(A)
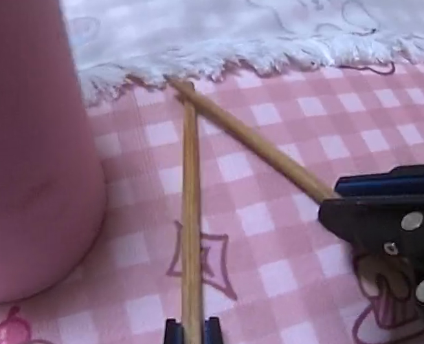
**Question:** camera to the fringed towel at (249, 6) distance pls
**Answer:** The depth is 9.0 inches.

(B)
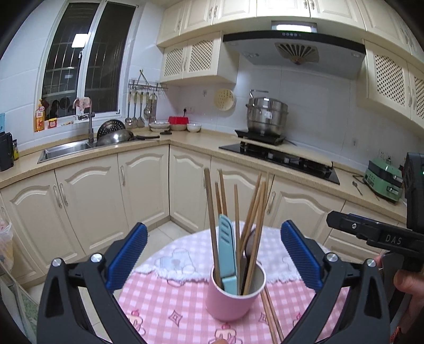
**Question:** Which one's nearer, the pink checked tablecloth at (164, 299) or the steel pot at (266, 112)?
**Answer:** the pink checked tablecloth

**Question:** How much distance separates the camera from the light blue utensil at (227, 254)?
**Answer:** About 8.6 inches.

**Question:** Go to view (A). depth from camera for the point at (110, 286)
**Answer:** 5.2 inches or so.

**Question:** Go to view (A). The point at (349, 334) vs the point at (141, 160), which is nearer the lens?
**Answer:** The point at (349, 334) is closer.

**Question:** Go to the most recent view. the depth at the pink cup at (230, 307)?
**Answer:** 7.0 inches, roughly.

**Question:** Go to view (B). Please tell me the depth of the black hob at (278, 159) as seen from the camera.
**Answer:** Estimated at 34.8 inches.

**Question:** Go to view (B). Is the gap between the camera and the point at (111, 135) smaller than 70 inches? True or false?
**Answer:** true

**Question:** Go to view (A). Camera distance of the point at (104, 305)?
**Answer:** Approximately 5.0 inches.

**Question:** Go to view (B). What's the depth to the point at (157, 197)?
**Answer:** 50.9 inches from the camera.

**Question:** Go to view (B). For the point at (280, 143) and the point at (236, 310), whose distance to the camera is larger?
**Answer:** Looks like the point at (280, 143).

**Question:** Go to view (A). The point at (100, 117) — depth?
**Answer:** Approximately 6.8 inches.

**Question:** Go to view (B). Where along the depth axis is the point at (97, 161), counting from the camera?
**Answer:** Roughly 30.9 inches.

